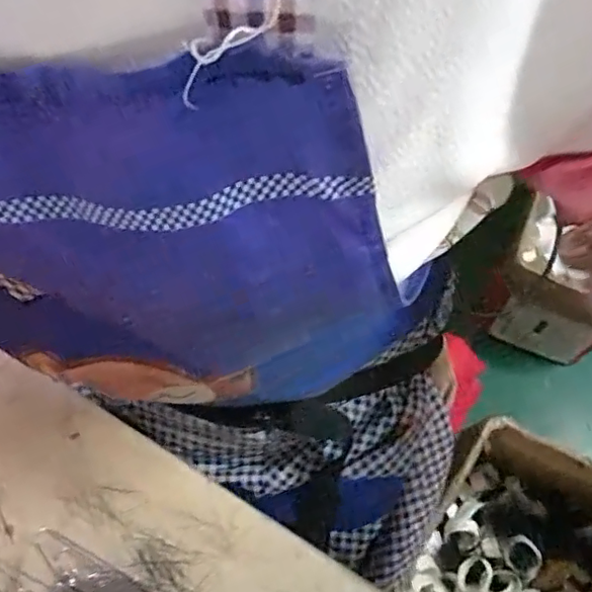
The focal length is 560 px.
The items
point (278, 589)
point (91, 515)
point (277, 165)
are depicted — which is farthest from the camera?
point (91, 515)

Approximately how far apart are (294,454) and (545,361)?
747 mm

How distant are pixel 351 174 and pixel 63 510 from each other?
30.0 centimetres

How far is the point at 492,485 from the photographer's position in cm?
88.0

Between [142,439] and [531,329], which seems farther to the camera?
[531,329]

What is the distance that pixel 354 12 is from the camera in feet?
0.48

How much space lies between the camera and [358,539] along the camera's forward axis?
1.338ft

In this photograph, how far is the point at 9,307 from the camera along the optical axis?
26.8 centimetres

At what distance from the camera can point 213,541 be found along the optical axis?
1.098 ft

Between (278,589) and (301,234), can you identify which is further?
(278,589)

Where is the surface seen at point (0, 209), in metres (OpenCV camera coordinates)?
(-0.096, -0.026, 0.191)

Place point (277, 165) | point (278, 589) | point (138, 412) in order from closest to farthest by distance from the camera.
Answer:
point (277, 165), point (278, 589), point (138, 412)

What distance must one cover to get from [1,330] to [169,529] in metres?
0.16

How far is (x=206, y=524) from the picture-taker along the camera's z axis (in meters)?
0.34

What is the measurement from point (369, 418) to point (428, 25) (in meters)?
0.30

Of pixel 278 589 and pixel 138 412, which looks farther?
pixel 138 412

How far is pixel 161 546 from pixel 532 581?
0.72 m

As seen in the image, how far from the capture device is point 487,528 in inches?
32.27

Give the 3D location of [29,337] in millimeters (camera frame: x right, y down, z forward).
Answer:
(-129, 22, 278)

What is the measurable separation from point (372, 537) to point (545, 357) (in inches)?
27.25

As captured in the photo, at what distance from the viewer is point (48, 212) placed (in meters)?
0.19

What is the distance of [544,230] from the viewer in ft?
3.54

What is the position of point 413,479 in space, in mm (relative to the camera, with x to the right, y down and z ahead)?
(89, 140, 410)
